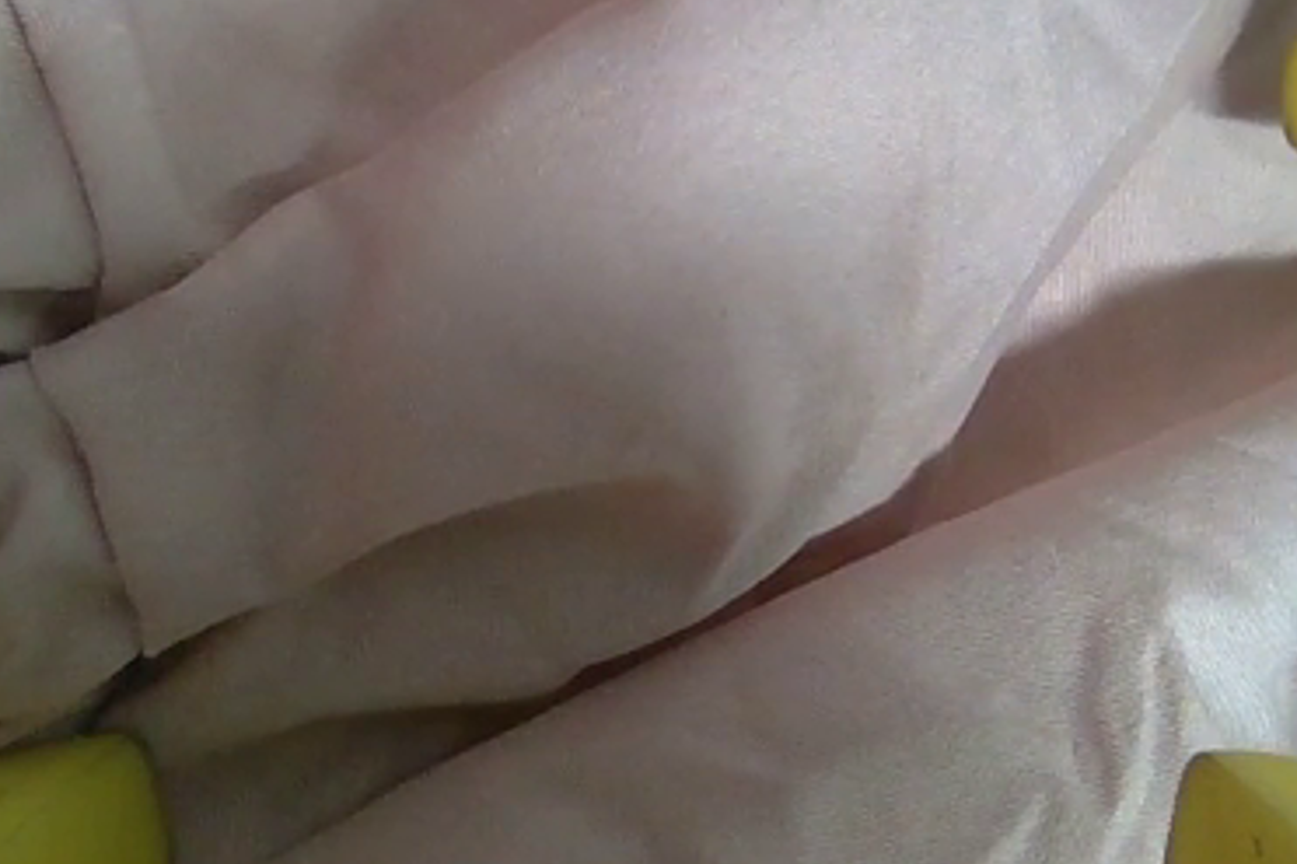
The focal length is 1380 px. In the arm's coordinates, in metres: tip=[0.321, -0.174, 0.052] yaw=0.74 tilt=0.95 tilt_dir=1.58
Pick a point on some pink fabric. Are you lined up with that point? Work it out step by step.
Pink fabric: pixel (568, 99)
Going straight down, the gripper lands at: (590, 802)
Error right in the image ≈ -0.008 m
Error up in the image ≈ 0.049 m
Image right, in the arm's axes = (cos(yaw), sin(yaw)) = (cos(0.74), sin(0.74)) = (0.738, 0.674)
Image up, in the arm's axes = (-sin(yaw), cos(yaw)) = (-0.674, 0.738)
Move = error right × image right + error up × image up = -0.008 × (0.738, 0.674) + 0.049 × (-0.674, 0.738) = (-0.039, 0.031) m
Goal = tip + move = (0.321, -0.174) + (-0.039, 0.031) = (0.282, -0.143) m
Length of the move = √((-0.039)² + 0.031²) = 0.050 m
Lined up (within 0.02 m)? 0.050 ≥ 0.02, so no
